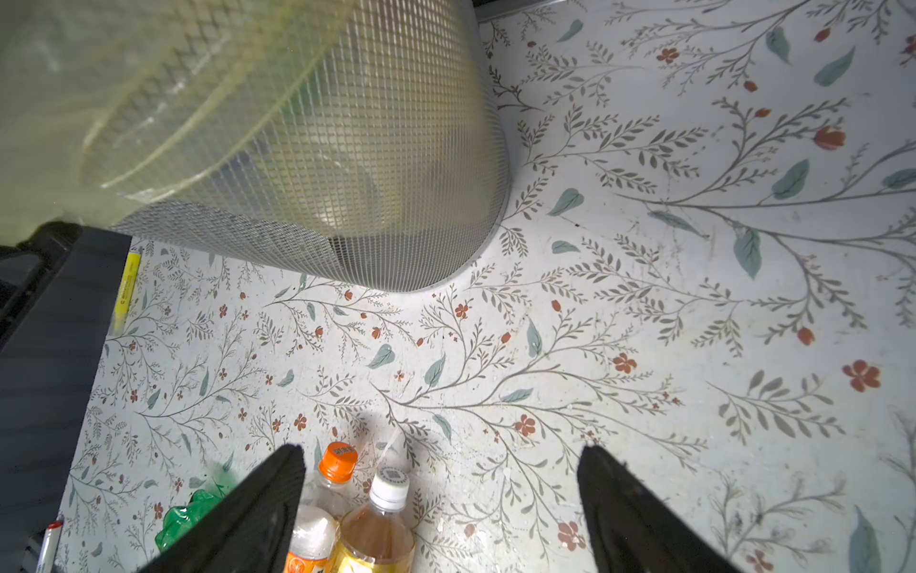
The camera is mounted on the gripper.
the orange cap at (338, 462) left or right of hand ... left
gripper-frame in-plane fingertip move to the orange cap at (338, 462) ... left: 9.3 centimetres, down: 16.7 centimetres
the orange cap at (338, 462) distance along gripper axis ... 12.0 centimetres
